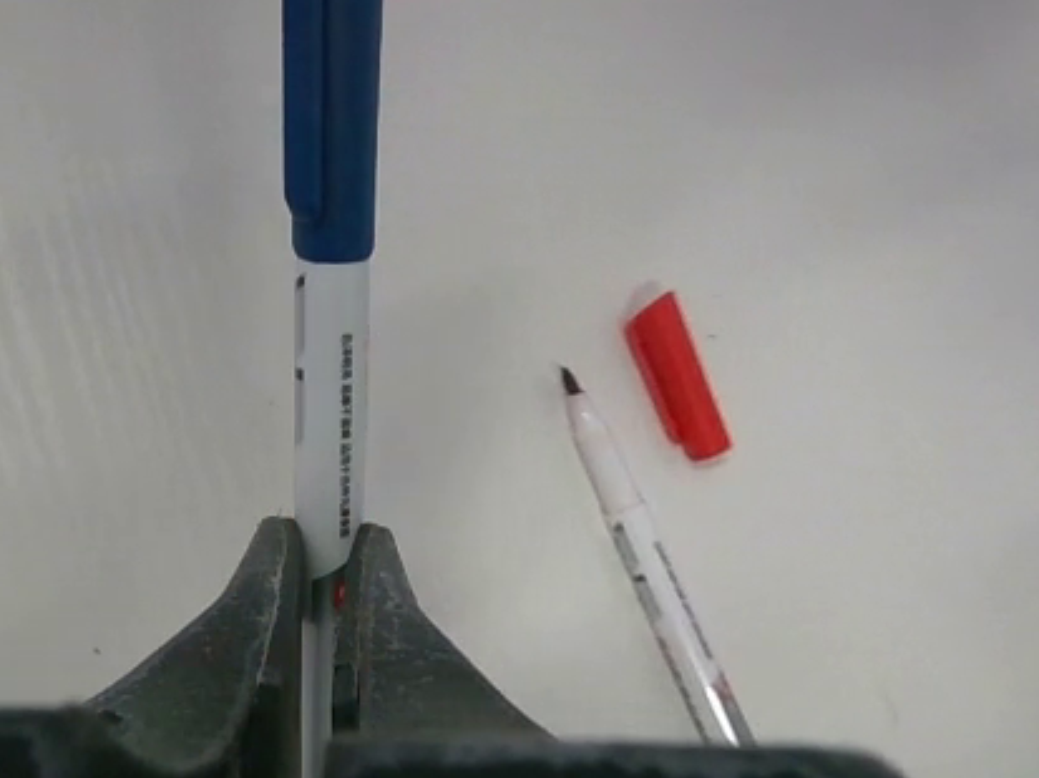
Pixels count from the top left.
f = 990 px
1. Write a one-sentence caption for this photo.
A gripper holds a white pen with a blue cap above a pale surface where another pen and a red cap lie.
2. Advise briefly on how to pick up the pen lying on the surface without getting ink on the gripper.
Grip its barrel, away from the tip.
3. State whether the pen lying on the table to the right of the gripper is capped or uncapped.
Uncapped
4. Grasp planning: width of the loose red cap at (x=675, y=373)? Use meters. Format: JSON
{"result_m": 0.015}
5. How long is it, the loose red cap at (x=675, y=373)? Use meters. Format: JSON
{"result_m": 0.046}
